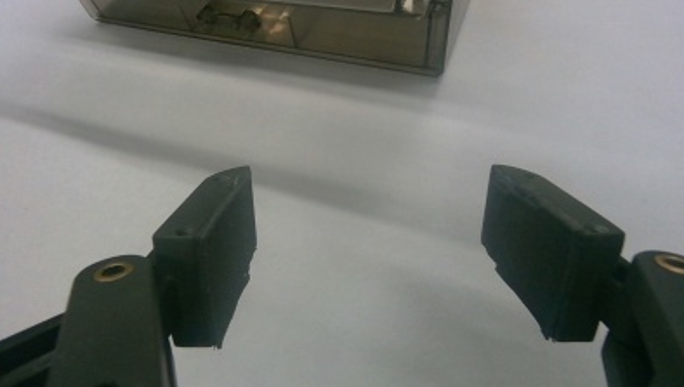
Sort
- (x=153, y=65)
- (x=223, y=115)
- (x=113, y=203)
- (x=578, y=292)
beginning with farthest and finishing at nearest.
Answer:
(x=153, y=65) → (x=223, y=115) → (x=113, y=203) → (x=578, y=292)

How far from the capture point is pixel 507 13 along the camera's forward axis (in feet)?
0.73

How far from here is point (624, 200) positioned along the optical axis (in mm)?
149

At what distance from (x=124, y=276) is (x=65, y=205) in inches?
5.47

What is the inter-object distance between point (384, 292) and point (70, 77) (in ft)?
0.74

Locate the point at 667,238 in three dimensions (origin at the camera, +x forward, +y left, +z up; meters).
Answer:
(0.139, -0.121, -0.017)

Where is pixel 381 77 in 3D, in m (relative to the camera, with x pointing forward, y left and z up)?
(0.201, -0.021, 0.062)

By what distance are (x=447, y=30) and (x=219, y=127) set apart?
0.395ft

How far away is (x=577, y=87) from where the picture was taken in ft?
0.61

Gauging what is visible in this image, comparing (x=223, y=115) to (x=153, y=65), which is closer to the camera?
(x=223, y=115)

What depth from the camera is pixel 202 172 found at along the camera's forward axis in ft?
0.58

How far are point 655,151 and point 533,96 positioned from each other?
0.06 m

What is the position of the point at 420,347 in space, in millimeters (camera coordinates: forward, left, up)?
(126, -27, -52)

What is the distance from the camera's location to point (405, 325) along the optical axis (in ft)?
0.43

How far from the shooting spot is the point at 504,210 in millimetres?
91

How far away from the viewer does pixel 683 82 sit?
181 millimetres

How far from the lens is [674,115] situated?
17.1 centimetres

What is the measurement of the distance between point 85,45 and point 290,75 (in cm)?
14.5

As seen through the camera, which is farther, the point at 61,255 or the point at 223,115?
the point at 223,115

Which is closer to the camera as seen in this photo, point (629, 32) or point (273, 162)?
point (273, 162)

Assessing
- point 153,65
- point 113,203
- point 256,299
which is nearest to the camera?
point 256,299

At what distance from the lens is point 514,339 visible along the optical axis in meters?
0.12

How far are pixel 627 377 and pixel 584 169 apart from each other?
0.385 feet
